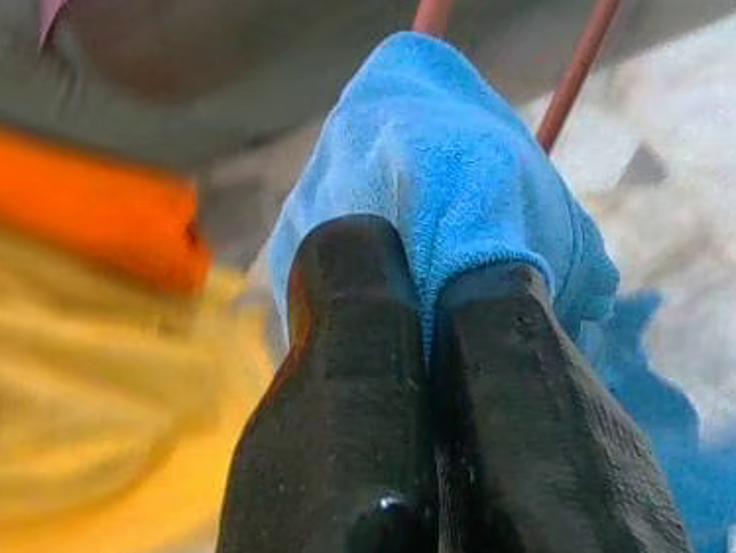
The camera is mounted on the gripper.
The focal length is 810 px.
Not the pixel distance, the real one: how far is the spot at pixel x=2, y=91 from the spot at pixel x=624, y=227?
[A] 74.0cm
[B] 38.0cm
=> A
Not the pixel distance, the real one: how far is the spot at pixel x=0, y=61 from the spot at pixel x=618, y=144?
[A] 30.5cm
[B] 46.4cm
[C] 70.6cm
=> C
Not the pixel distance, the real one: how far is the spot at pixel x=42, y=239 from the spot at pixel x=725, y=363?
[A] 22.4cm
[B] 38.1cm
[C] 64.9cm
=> C
